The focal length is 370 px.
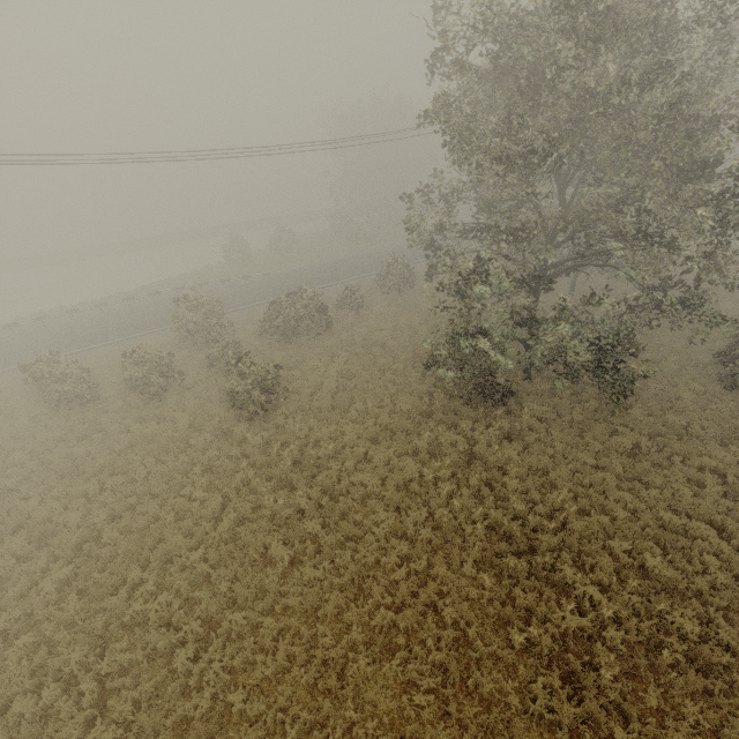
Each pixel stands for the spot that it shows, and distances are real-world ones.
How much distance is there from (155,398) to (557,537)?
19.0m

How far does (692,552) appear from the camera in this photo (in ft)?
34.0

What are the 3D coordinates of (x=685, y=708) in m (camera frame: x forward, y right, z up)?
(7.42, 6.34, -6.80)

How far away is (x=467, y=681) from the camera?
27.9 feet

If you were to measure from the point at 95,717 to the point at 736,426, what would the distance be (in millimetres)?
22204

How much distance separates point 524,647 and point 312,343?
1796 cm

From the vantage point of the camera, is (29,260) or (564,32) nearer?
(564,32)

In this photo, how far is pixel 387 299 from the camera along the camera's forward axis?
2844cm

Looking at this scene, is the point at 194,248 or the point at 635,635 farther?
the point at 194,248

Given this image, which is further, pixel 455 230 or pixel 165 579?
pixel 455 230

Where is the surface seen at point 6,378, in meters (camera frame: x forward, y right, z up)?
(22.64, -22.25, -0.53)

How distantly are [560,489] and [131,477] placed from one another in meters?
15.9

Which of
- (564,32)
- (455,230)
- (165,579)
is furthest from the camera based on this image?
(455,230)

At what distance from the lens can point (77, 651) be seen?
898 cm

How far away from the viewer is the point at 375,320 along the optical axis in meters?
25.6

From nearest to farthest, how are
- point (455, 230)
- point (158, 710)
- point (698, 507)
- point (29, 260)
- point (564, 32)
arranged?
point (158, 710) → point (564, 32) → point (698, 507) → point (455, 230) → point (29, 260)

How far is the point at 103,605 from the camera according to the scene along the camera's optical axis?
1041 centimetres

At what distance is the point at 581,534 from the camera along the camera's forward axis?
11250 millimetres

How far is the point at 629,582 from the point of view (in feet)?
31.6

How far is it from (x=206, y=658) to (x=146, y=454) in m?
9.28

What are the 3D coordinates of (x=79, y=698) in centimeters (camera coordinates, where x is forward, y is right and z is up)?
(871, -685, -774)
